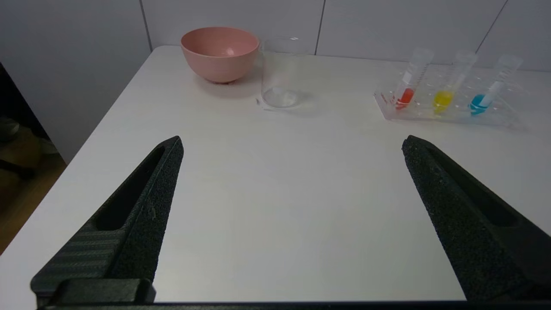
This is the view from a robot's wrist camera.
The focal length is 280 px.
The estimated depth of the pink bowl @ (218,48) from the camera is 58.6 cm.
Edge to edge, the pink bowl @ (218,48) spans 12.9 cm.
